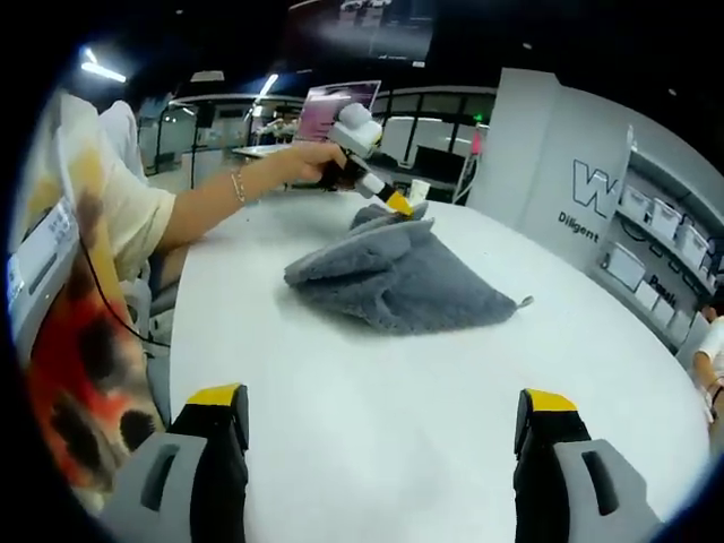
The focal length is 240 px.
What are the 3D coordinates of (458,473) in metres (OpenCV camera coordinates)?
(0.059, 0.135, 0.120)

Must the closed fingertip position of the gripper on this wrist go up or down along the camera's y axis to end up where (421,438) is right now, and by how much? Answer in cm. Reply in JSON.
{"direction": "down", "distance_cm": 5.9}

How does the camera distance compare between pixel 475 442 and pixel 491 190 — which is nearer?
pixel 475 442

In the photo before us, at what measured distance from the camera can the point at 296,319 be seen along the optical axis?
0.228m

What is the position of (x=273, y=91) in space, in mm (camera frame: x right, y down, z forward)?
(-2315, -4339, 3754)

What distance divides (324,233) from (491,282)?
0.320 m

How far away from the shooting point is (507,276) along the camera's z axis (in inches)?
17.52

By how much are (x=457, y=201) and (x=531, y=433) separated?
293.8 cm

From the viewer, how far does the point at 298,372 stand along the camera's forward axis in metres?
0.175

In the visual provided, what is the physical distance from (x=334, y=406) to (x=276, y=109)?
5890mm

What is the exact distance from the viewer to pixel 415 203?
0.852 m

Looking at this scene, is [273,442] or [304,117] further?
[304,117]

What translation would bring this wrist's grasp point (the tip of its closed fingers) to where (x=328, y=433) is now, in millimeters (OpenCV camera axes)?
(-43, 49, 10)

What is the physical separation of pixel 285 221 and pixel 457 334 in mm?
381

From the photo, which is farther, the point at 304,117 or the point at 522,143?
the point at 522,143

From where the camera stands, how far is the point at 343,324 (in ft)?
0.779

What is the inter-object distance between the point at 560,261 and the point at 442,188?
6.723 feet

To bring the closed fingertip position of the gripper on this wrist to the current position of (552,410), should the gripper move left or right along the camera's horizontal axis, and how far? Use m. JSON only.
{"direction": "right", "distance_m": 0.063}

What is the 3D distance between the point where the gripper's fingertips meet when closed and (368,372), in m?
0.070

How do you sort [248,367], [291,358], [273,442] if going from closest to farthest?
[273,442] < [248,367] < [291,358]

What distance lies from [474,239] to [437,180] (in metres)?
2.175

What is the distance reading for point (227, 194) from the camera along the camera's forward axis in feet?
0.951

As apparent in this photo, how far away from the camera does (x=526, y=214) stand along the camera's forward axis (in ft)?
7.289

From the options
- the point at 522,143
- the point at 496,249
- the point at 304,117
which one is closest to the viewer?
the point at 496,249

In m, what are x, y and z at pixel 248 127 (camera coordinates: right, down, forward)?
(-2.607, -3.182, 3.638)

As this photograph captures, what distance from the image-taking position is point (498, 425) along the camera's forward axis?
0.158 meters

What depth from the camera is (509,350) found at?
24.8 centimetres
